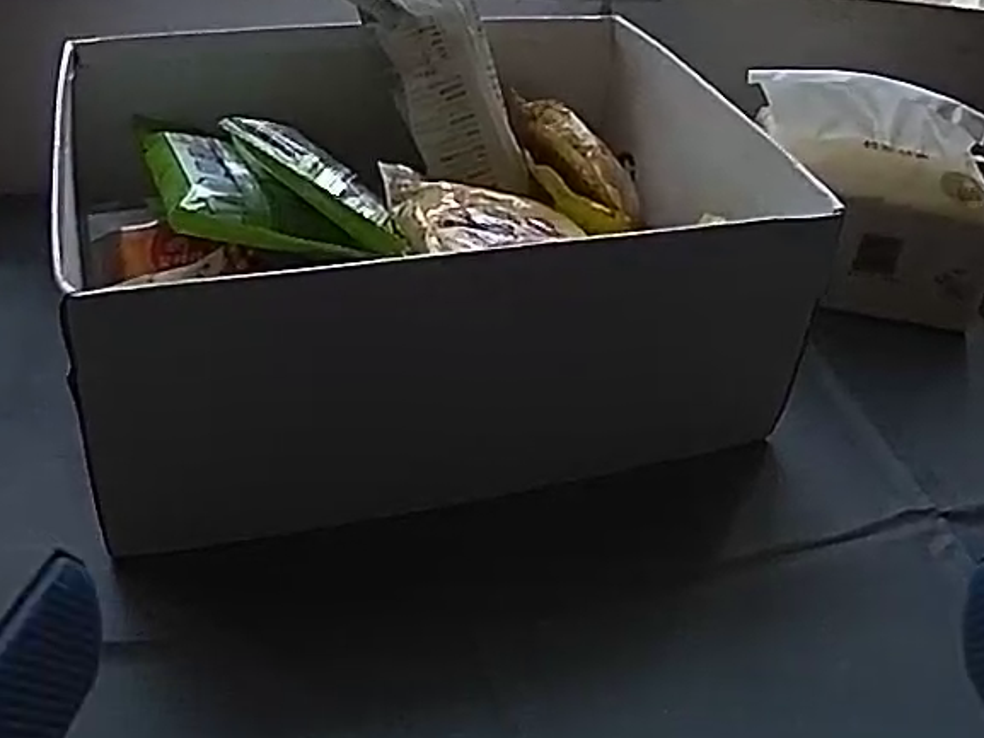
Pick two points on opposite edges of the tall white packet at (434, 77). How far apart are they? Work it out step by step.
True size ≈ 5.0 cm
Opposite edges: (395, 98), (490, 49)
Size in the image = √((490 − 395)² + (98 − 49)²) = 107 px
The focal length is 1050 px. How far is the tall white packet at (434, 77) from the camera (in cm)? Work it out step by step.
Depth = focal length × true size ÷ size in the image = 1050 × 5.0 ÷ 107 = 49.1 cm
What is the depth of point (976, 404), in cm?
50.0
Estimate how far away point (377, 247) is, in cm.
37.8
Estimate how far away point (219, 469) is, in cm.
34.5
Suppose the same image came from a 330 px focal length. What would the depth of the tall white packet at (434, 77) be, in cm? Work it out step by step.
Depth = focal length × true size ÷ size in the image = 330 × 5.0 ÷ 107 = 15.4 cm
